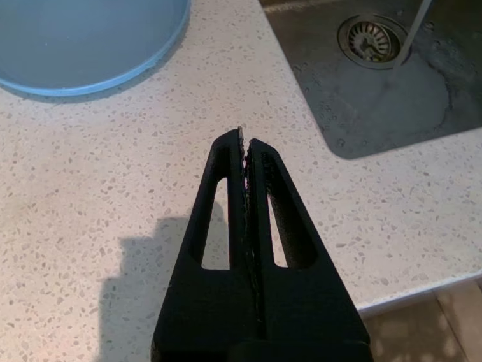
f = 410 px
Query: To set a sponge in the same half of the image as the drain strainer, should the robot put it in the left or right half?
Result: Right.
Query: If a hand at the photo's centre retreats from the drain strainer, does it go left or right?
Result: Left.
